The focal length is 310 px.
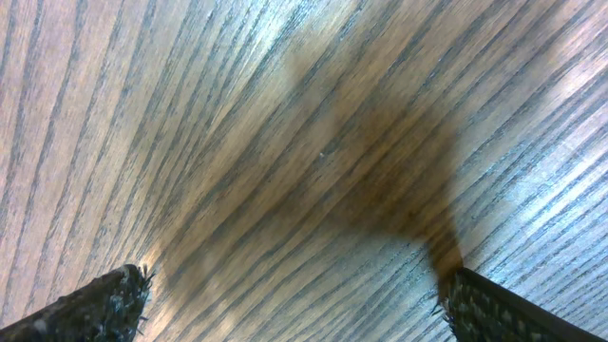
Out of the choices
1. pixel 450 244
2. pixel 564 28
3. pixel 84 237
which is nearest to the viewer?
pixel 564 28

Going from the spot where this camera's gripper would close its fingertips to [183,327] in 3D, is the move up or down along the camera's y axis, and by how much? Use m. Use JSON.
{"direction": "down", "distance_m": 0.028}

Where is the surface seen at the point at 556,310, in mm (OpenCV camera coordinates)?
(79, 43, 94)

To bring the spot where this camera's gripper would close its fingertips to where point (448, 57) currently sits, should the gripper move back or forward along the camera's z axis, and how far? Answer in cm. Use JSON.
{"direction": "back", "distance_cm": 1.9}

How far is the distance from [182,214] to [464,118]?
90 millimetres

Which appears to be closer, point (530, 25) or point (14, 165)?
point (530, 25)

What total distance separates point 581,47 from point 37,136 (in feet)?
0.517

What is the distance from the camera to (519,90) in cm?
7.5

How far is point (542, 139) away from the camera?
78mm

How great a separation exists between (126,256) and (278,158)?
0.236ft

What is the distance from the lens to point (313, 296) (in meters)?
0.106

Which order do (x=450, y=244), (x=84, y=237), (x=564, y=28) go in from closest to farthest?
(x=564, y=28)
(x=450, y=244)
(x=84, y=237)

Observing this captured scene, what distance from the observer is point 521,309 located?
67 mm

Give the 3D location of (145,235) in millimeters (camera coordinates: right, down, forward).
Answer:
(-55, 23, 109)

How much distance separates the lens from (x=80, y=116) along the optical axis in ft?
0.319

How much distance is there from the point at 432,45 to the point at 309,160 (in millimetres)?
43

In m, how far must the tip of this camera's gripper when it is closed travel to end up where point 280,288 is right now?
0.016

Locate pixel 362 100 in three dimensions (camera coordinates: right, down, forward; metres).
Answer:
(0.016, -0.018, 0.082)

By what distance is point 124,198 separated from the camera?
105 mm

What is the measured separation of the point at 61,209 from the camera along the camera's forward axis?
0.111m

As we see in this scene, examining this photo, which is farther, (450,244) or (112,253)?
(112,253)

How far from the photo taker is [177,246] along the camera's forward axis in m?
0.109

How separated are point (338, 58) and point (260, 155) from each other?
0.035 meters

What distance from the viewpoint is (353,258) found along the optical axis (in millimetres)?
99

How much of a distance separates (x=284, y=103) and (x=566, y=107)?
0.232 feet

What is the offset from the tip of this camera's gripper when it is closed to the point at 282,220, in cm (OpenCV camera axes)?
(-0.6, -1.9, 0.3)

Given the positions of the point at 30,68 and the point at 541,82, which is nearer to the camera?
the point at 541,82
